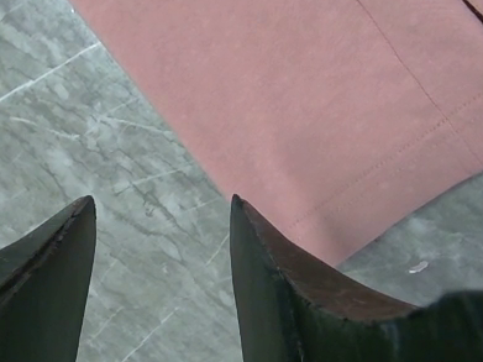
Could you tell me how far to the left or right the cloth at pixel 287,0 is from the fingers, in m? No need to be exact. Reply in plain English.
To be in line with the cloth at pixel 287,0, the fingertips should slide 0.05 metres right.
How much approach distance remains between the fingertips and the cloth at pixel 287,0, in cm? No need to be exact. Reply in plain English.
Ignoring sideways offset, the cloth at pixel 287,0 is ahead of the fingertips along the approach axis by 10 centimetres.
